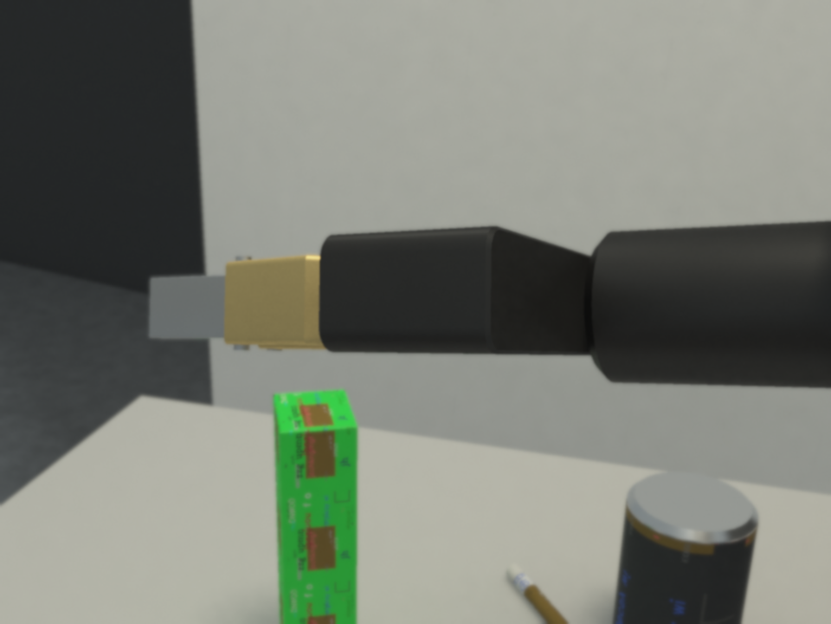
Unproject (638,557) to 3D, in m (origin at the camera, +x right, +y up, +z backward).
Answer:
(0.127, -0.140, -0.549)

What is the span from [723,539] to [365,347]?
1.261ft

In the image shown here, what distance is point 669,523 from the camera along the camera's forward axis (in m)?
0.532

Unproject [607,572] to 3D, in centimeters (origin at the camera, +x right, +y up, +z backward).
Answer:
(13.4, -18.2, -67.5)

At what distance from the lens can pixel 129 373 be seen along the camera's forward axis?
3278mm

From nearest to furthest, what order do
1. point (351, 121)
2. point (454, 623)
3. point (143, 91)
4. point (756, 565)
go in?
point (454, 623) → point (756, 565) → point (351, 121) → point (143, 91)

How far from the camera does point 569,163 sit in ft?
3.017

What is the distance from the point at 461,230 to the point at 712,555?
394 mm

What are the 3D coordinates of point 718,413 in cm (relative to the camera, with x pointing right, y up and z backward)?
(30.2, -10.1, -96.2)

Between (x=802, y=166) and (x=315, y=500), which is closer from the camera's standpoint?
(x=315, y=500)

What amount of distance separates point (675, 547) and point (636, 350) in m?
0.328

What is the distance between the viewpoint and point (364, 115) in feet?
3.137

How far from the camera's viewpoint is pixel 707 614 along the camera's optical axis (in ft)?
1.771

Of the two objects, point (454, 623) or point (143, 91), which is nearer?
point (454, 623)

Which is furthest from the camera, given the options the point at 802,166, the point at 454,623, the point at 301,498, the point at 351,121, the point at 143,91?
the point at 143,91

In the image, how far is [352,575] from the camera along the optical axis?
20.53 inches

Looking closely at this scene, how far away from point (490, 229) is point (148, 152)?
383.4 centimetres

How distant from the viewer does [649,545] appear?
1.772 ft

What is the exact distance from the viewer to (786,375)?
227 millimetres

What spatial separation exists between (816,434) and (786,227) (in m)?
0.788

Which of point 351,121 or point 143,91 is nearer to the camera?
point 351,121

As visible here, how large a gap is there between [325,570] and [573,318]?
32.4 cm

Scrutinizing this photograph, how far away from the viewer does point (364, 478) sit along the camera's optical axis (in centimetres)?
78.9
